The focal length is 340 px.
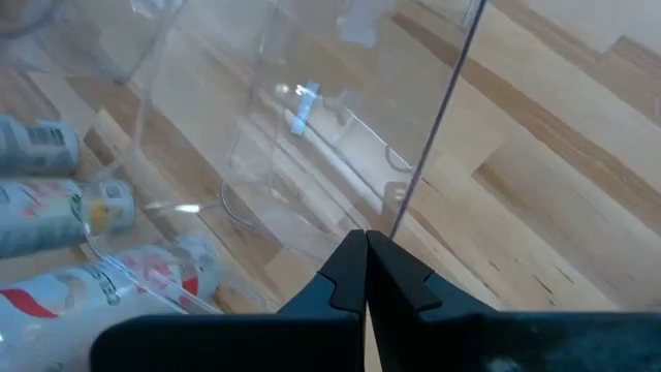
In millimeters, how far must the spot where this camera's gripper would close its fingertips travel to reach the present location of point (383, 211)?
133

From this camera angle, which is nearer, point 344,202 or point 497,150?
point 497,150

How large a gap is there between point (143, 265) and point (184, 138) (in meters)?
0.118

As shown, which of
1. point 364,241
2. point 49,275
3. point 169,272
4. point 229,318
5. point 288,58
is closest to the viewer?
point 229,318

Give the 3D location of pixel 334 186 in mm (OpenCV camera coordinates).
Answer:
(-2, 1, 251)

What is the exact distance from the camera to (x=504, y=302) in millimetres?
217

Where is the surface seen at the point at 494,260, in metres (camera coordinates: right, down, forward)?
(0.103, 0.049, 0.218)

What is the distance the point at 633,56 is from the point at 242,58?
261 mm

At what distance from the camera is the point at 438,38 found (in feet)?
0.728

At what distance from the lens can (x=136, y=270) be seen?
220 mm

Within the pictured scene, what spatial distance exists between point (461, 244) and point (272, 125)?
0.544 feet

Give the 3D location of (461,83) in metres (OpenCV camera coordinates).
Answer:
(0.082, -0.067, 0.219)

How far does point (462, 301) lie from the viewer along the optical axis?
62 mm

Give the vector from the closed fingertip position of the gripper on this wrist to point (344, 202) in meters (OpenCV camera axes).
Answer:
(-0.004, -0.006, 0.140)

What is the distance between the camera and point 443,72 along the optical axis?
0.222 meters

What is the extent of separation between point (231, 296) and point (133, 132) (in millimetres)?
179

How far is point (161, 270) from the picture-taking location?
234 millimetres

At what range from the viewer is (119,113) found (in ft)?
1.046

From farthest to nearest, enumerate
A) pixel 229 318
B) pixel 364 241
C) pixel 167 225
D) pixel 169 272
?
pixel 167 225, pixel 169 272, pixel 364 241, pixel 229 318

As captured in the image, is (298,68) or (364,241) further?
(298,68)

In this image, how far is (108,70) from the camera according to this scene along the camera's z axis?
12.63 inches

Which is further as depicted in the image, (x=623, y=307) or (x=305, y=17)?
(x=305, y=17)

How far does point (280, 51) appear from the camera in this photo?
0.261 m

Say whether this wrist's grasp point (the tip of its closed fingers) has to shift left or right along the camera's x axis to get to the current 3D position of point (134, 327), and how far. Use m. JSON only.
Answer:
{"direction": "left", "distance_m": 0.031}

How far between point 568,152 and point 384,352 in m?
0.186

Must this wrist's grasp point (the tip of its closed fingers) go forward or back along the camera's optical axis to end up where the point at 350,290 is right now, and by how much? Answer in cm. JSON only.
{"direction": "back", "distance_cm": 4.3}

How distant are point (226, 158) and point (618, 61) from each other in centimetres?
27.5
